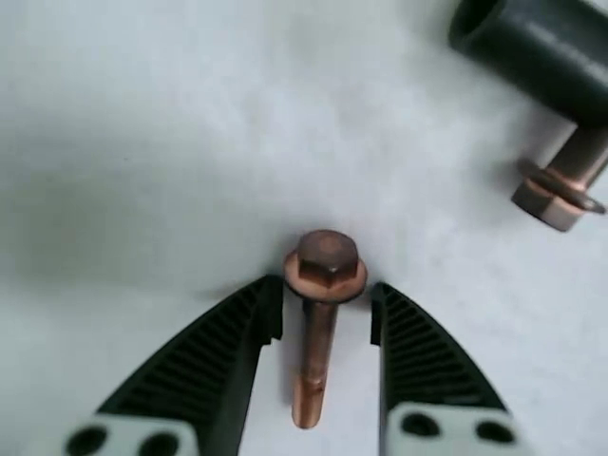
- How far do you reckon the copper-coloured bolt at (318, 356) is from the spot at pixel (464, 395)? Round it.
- Just about 5cm.
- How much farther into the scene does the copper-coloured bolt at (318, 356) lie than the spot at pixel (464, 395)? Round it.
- Roughly 4cm farther from the camera.
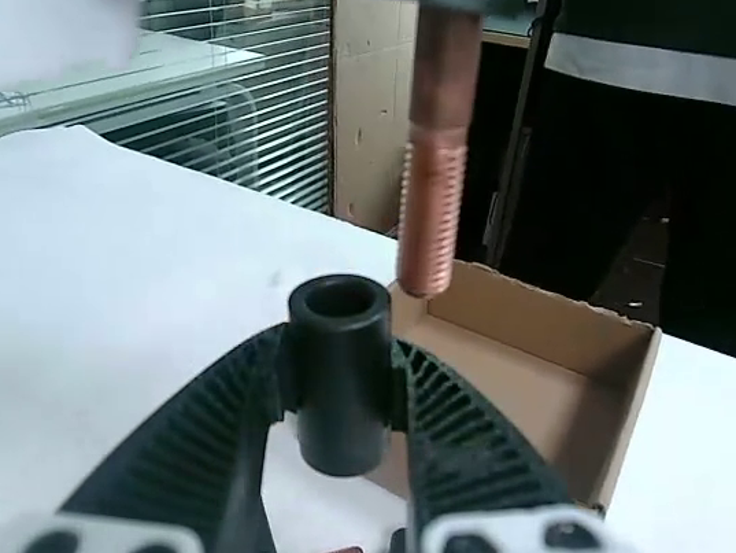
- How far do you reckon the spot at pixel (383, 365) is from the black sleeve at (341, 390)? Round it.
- Just about 1cm.
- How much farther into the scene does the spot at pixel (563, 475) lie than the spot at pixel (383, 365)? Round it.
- Roughly 20cm farther from the camera.
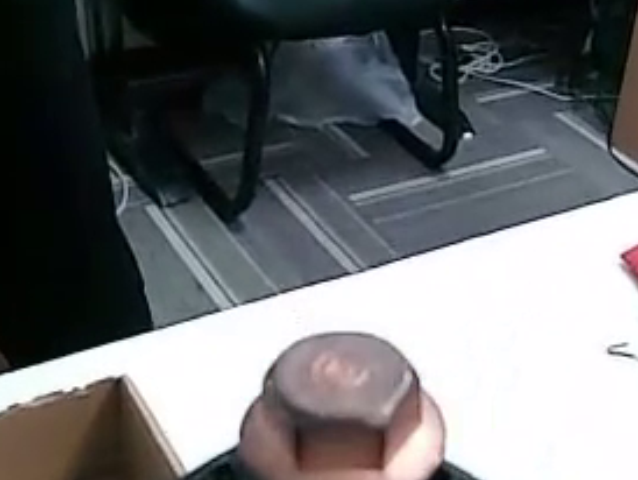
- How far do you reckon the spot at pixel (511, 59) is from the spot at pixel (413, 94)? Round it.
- Just about 33cm.
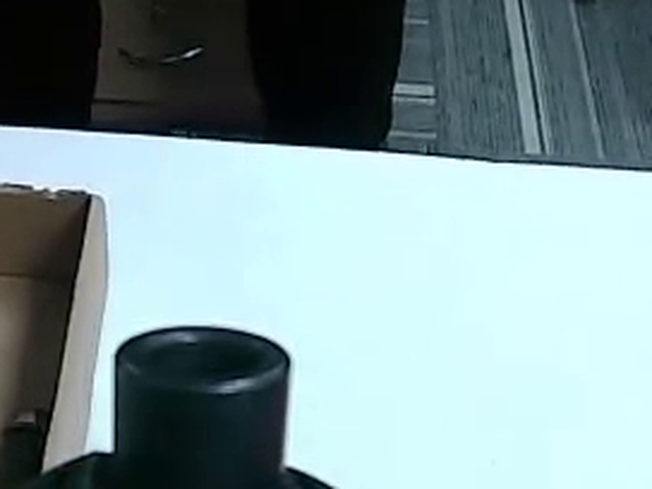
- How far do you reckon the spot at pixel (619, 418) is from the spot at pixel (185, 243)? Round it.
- Just about 18cm.
